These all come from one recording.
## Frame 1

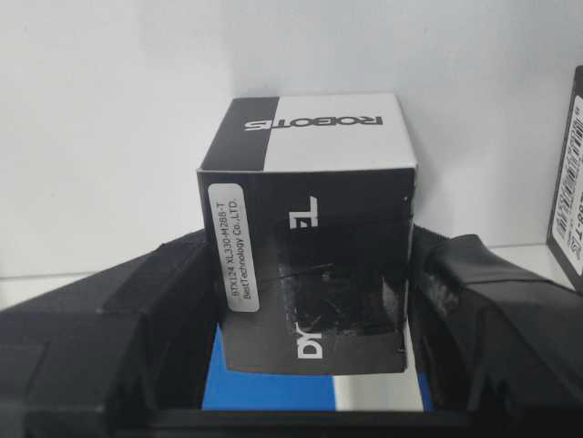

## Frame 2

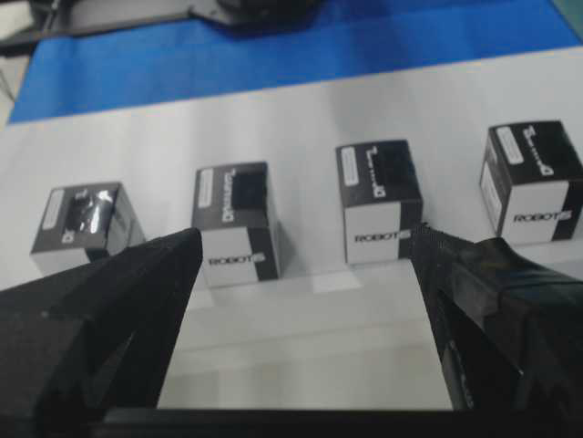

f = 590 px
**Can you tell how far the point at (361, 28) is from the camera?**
Approx. 0.749 metres

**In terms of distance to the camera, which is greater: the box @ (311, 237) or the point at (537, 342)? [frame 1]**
The box @ (311, 237)

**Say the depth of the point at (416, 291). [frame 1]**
Approx. 0.127 metres

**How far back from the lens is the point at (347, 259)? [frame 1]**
Approx. 0.132 metres

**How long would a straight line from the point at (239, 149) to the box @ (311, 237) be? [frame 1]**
Approx. 0.026 metres

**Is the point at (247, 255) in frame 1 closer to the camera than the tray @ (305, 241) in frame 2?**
Yes

